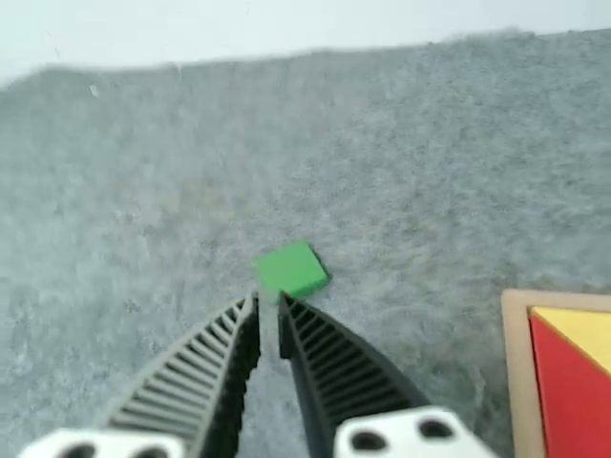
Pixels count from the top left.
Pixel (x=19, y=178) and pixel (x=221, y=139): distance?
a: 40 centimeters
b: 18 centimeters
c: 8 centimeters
b: 18 centimeters

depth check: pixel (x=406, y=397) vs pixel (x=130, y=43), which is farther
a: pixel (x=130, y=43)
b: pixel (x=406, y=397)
a: pixel (x=130, y=43)

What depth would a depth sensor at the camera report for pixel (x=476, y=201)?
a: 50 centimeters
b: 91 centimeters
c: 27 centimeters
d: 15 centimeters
c: 27 centimeters

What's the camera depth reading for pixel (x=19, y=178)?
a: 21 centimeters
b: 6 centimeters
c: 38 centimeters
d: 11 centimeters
c: 38 centimeters

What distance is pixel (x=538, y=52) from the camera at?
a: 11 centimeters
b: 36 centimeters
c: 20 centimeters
b: 36 centimeters

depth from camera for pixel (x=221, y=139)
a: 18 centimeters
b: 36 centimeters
b: 36 centimeters

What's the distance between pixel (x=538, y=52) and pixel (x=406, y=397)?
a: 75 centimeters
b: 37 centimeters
b: 37 centimeters

